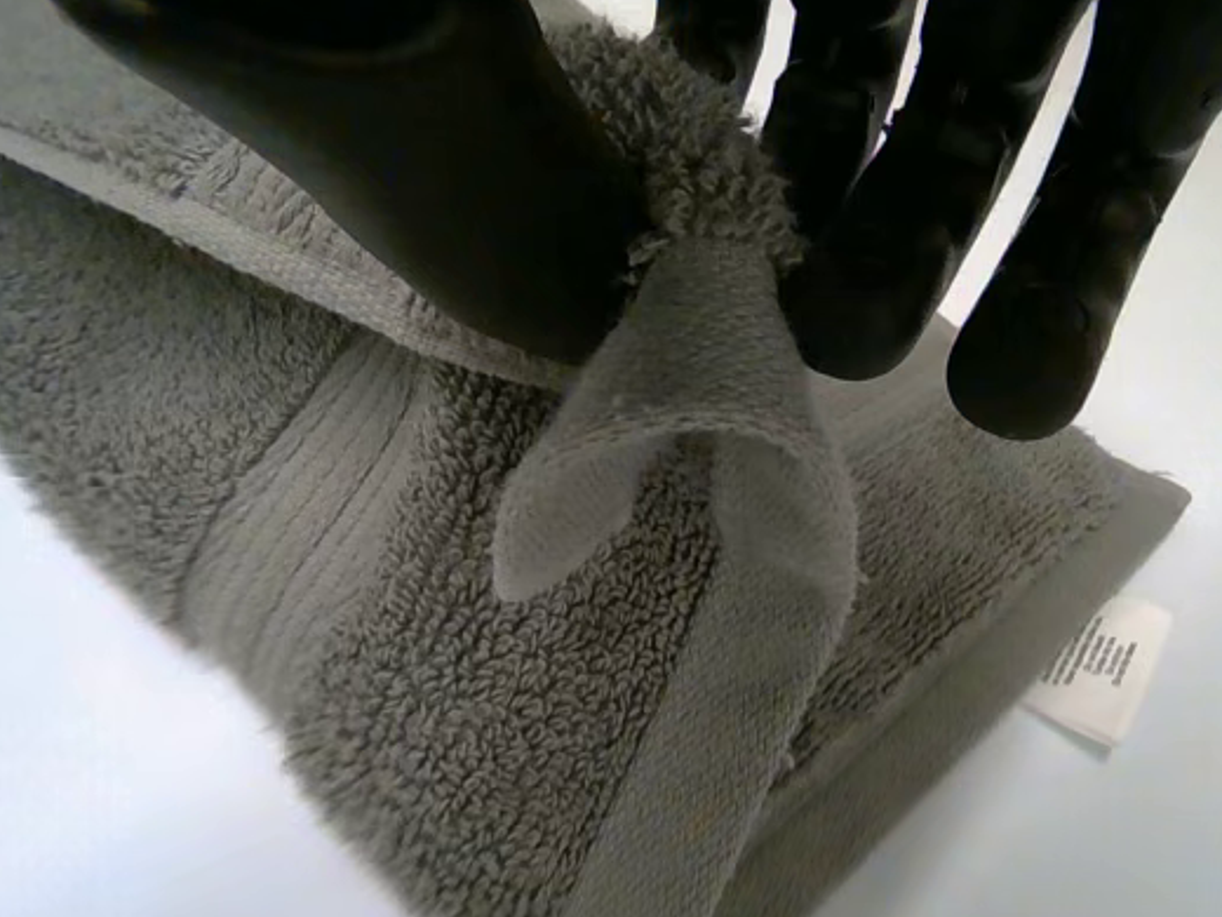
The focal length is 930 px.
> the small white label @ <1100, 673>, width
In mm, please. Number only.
22
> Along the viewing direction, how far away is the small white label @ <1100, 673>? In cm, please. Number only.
22.6
